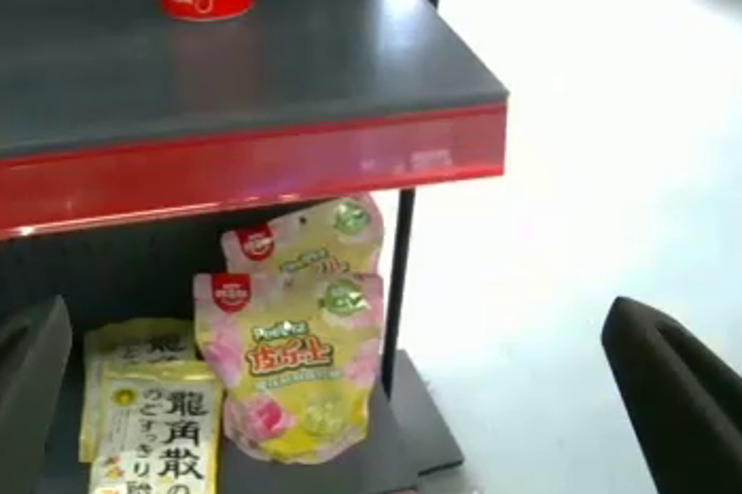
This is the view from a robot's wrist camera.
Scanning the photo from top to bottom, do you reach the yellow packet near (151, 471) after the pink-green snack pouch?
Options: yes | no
yes

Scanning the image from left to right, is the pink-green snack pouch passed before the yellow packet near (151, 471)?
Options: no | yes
no

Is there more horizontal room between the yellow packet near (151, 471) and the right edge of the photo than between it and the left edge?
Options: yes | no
yes

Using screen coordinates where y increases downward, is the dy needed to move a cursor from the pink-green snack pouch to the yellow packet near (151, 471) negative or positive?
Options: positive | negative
positive

